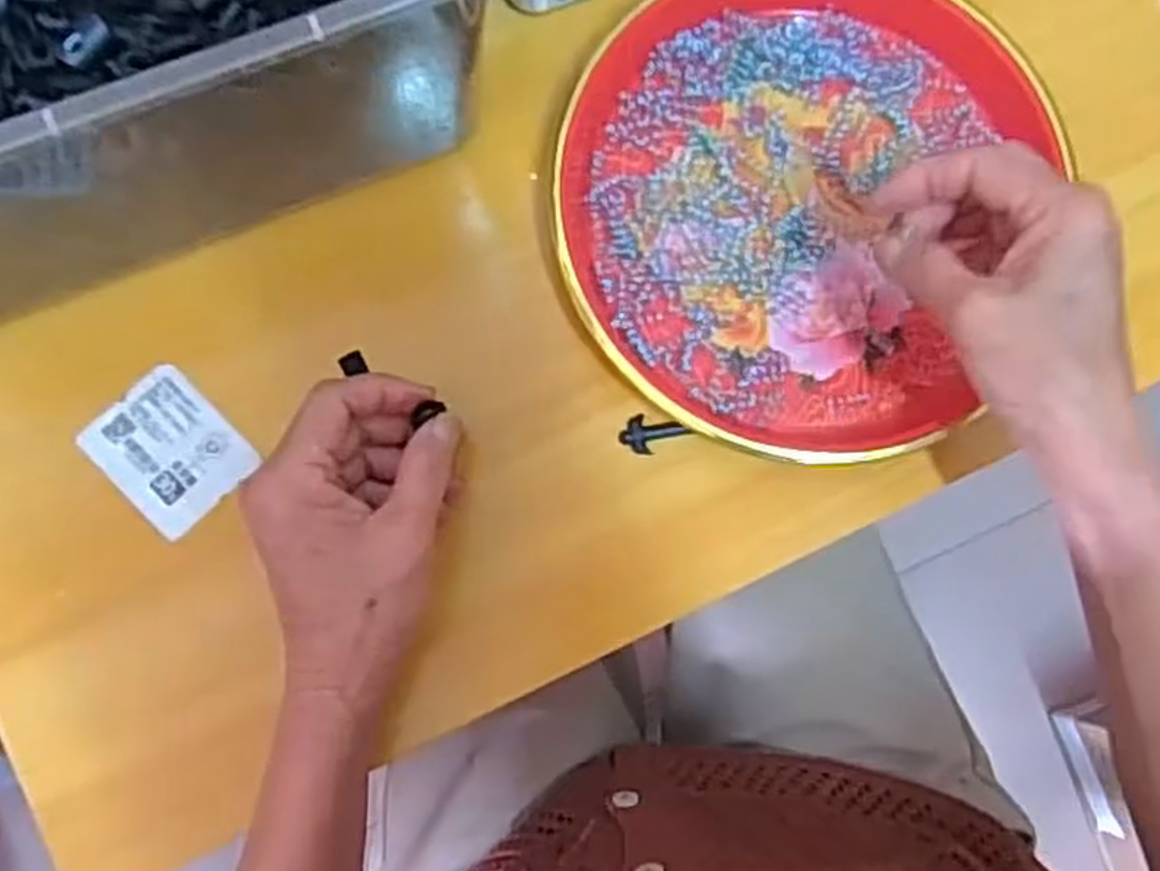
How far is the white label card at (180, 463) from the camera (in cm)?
41.6
